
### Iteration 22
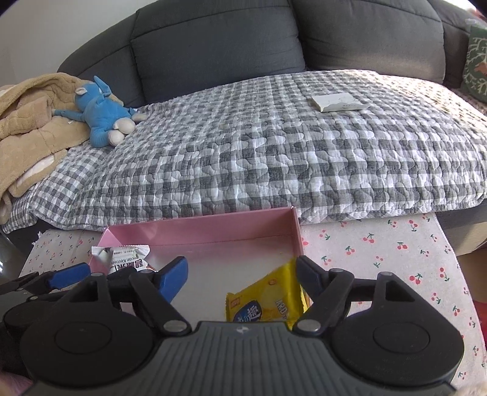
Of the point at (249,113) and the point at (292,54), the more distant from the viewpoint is the point at (292,54).
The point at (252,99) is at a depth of 45.7 cm.

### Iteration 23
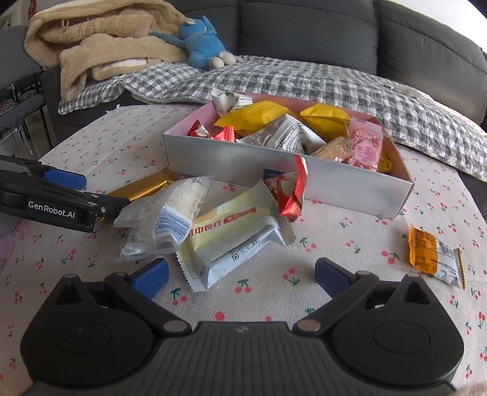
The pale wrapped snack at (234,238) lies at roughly 15.0 cm from the camera.

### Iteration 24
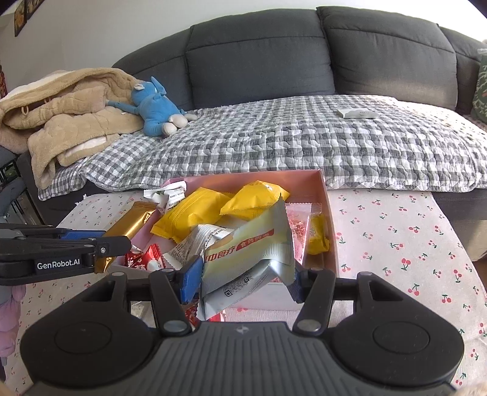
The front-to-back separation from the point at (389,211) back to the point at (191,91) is 56.7 cm.
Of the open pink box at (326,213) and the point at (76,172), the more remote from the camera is the point at (76,172).
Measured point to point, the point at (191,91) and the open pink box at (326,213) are 82.7 cm apart.

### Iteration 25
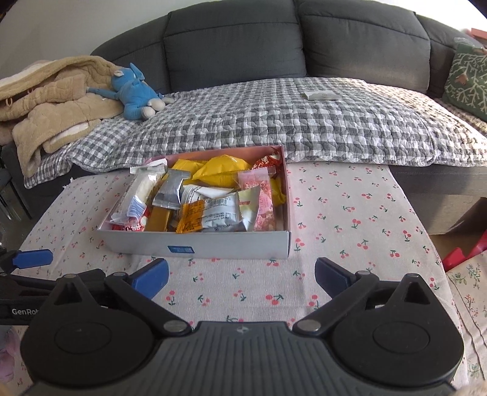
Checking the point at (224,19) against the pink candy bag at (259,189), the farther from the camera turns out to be the point at (224,19).
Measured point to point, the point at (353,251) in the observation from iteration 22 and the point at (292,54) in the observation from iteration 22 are 63.8 cm apart.
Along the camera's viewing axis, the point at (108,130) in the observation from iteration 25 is 59.1 cm out.
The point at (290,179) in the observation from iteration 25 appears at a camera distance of 36.3 cm.
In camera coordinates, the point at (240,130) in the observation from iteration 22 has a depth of 32.7 cm.
